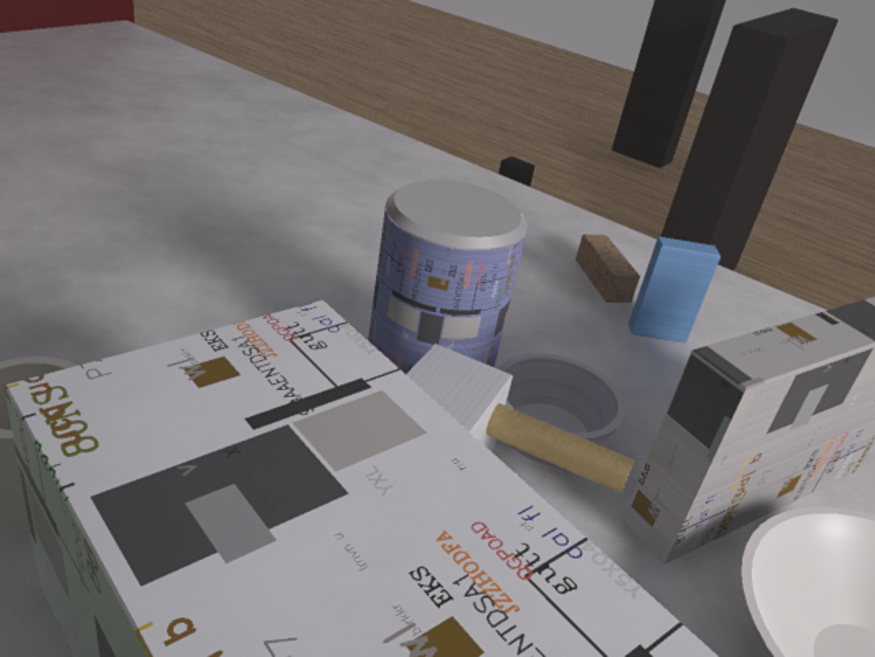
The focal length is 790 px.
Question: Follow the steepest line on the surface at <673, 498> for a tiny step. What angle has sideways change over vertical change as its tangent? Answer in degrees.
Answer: 0°

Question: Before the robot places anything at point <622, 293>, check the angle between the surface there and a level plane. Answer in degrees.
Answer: 90°

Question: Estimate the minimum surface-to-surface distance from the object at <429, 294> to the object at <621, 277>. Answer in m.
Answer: 0.137 meters

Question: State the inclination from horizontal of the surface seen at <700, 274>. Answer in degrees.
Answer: 90°

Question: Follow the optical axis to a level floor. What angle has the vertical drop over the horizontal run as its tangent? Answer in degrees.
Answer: 33°

